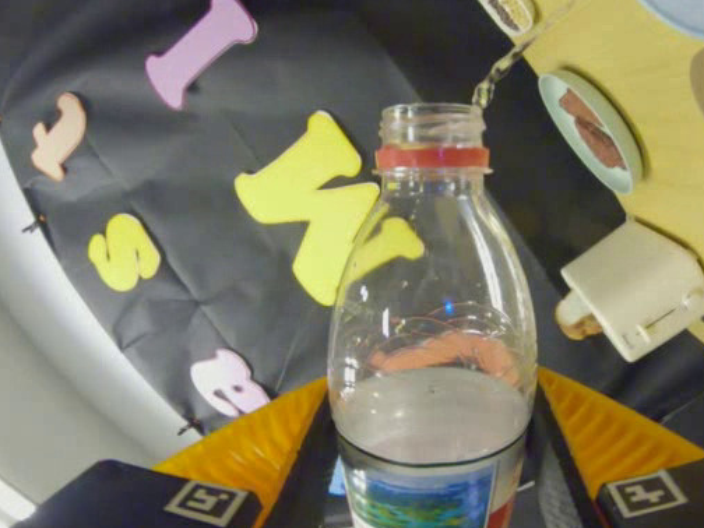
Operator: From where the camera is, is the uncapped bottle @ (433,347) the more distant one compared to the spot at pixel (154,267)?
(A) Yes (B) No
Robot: (B)
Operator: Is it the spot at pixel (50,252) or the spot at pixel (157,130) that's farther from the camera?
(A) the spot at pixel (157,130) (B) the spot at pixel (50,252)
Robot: (B)
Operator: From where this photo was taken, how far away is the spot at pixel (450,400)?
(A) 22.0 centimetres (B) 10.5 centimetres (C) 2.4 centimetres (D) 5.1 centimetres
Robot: (B)
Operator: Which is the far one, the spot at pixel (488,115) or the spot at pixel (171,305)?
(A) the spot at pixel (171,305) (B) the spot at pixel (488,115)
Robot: (A)
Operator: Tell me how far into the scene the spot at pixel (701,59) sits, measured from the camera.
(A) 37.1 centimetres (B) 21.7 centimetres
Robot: (B)
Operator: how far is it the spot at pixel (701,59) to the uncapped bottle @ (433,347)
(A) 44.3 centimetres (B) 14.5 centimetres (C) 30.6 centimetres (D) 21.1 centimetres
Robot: (C)
